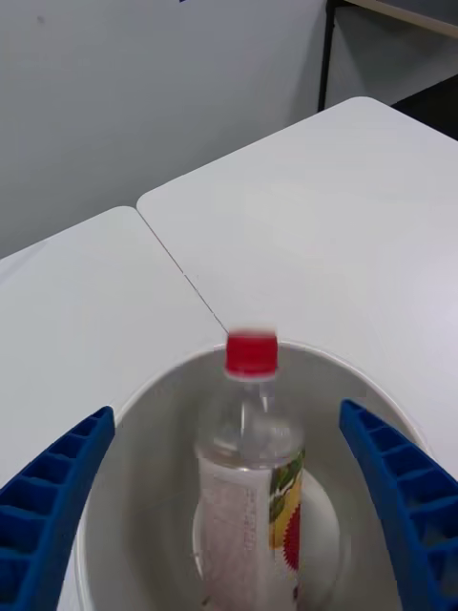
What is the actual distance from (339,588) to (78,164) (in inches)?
49.09

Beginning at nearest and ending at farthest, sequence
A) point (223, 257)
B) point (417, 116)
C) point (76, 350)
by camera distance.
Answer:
point (76, 350) → point (223, 257) → point (417, 116)

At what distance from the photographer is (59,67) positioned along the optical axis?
0.987m

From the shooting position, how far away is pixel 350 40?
1511 mm

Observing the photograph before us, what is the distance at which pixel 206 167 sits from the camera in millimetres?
777

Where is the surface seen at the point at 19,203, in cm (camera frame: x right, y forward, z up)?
(-63.8, 115.3, 32.5)

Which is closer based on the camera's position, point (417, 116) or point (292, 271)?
point (292, 271)

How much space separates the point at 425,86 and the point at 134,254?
2152 millimetres

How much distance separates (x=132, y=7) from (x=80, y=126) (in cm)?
34.4

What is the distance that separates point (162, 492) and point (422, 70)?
7.761 ft

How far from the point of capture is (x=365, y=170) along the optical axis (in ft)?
2.319

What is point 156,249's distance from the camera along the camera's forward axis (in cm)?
65.4

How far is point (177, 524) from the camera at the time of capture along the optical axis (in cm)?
34.8

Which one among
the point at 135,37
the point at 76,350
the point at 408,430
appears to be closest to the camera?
the point at 408,430

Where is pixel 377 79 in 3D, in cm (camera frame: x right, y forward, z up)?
(72.3, 176.0, 108.6)

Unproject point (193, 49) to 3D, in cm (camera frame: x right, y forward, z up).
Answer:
(-10.0, 116.4, 81.4)

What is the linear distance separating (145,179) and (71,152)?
28.6cm

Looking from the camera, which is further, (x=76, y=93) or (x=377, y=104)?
(x=76, y=93)

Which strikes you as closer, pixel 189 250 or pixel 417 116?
pixel 189 250

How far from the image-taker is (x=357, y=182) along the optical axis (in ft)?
2.265

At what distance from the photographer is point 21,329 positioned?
58.5 cm

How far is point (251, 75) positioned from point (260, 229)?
988mm

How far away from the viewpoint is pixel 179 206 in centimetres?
71.3
